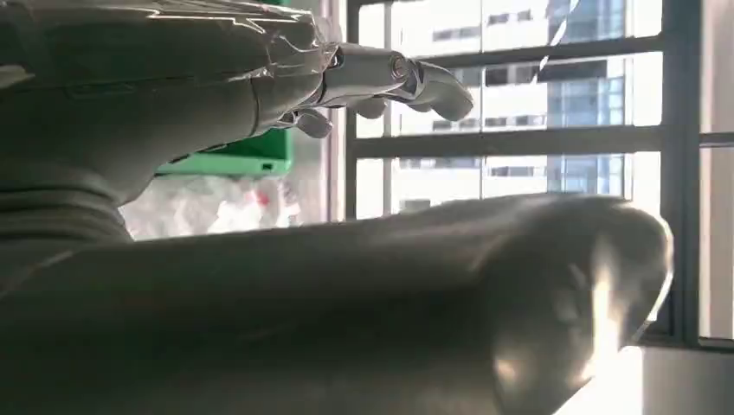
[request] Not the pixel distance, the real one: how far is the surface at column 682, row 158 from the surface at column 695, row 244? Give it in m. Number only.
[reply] 0.53
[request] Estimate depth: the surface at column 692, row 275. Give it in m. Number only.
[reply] 2.26
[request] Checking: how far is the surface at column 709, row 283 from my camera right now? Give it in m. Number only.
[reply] 2.22
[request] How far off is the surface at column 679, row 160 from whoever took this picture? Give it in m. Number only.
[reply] 2.27
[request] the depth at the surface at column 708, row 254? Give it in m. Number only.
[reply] 2.22
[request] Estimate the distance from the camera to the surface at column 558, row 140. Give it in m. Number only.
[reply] 2.54
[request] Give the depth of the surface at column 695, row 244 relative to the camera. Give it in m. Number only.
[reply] 2.25
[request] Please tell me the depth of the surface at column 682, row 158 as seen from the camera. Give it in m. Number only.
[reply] 2.26
